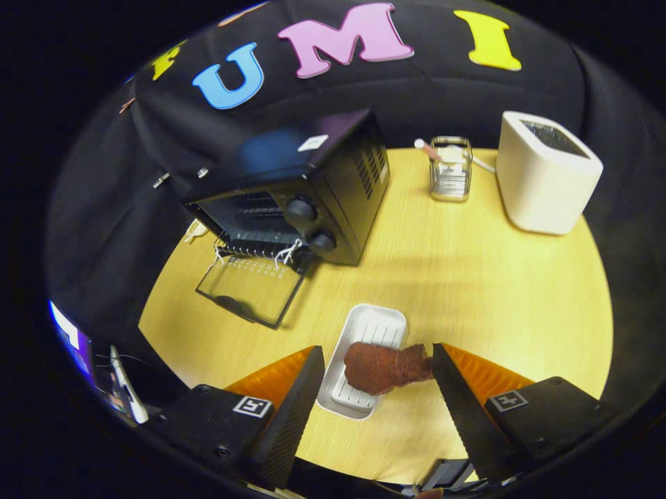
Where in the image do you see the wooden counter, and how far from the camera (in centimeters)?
(478, 277), 25.7 centimeters

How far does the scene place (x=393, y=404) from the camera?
199mm

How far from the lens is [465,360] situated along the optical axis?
98mm

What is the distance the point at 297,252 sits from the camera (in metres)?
0.358

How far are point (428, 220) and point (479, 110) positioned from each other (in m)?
0.472

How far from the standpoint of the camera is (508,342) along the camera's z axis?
189 millimetres

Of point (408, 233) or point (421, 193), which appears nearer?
point (408, 233)

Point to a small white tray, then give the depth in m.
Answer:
(378, 326), 0.257 m

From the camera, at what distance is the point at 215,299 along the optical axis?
0.373m

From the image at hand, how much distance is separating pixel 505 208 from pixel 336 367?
0.389 metres

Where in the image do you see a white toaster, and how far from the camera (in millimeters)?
[544,177], 165 millimeters

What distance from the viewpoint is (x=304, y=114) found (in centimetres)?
61.5

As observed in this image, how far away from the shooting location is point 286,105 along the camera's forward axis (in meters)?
0.596

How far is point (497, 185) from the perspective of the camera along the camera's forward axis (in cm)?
34.1

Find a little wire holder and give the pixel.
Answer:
(450, 170)

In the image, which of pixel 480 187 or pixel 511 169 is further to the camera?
pixel 480 187

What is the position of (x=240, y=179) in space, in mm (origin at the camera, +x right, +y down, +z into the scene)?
(-131, -109, 282)

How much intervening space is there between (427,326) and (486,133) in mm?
648

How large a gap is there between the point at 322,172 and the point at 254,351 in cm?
32.2

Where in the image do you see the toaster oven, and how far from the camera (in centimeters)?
(311, 187), 23.1 centimeters

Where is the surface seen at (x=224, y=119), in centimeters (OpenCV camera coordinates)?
(-45.9, -58.0, 67.2)

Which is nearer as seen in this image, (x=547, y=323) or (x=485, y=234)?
(x=547, y=323)
